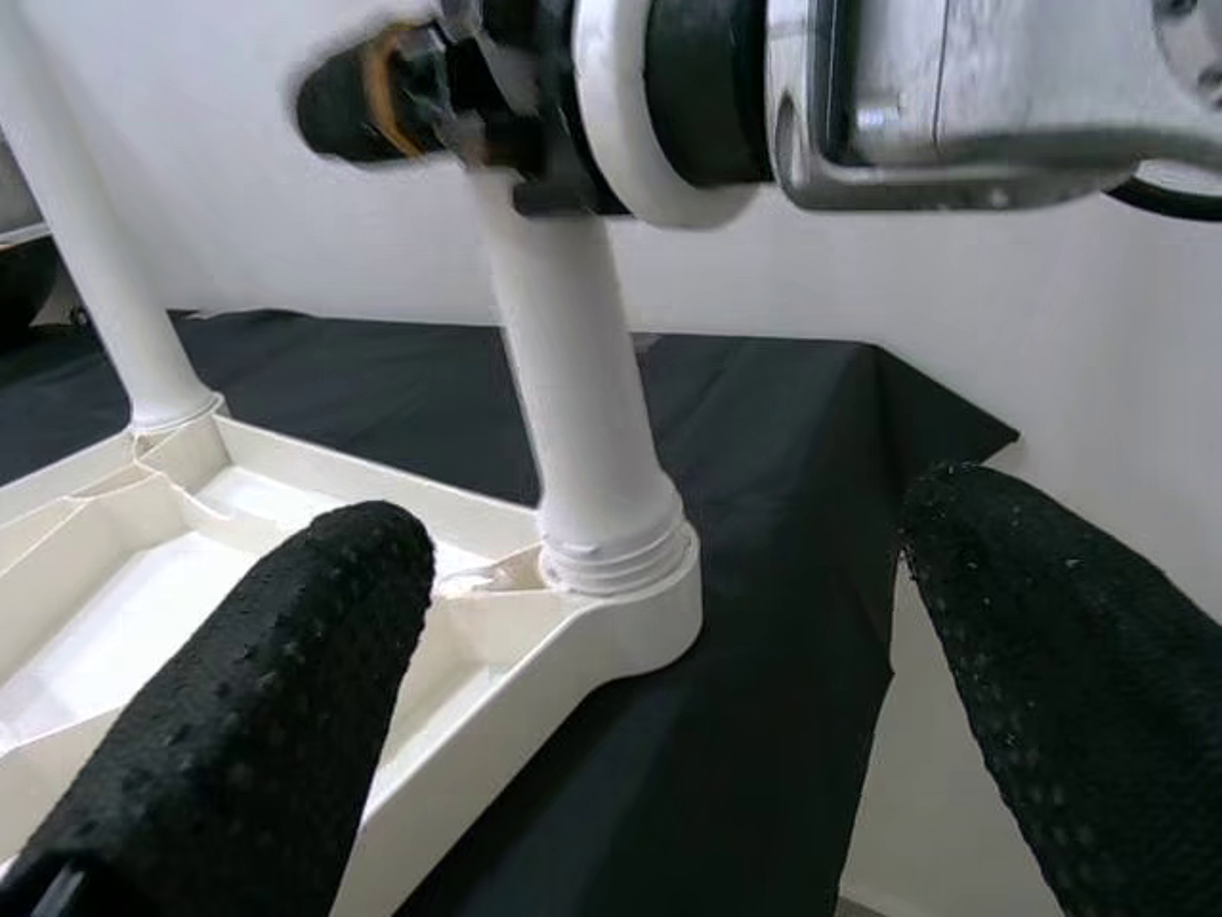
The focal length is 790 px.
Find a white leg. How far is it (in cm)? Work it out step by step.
Position in the image: (608, 511)
Edges: (519, 389), (637, 367)
Span in pixels = √((637 − 519)² + (389 − 367)²) = 120 px
Real span ≈ 3.7 cm
Distance from the camera = focal length × real span / span in pixels = 790 × 3.7 / 120 = 24.4 cm
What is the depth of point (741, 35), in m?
0.132
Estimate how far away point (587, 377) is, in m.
0.235
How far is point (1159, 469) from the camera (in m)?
0.429
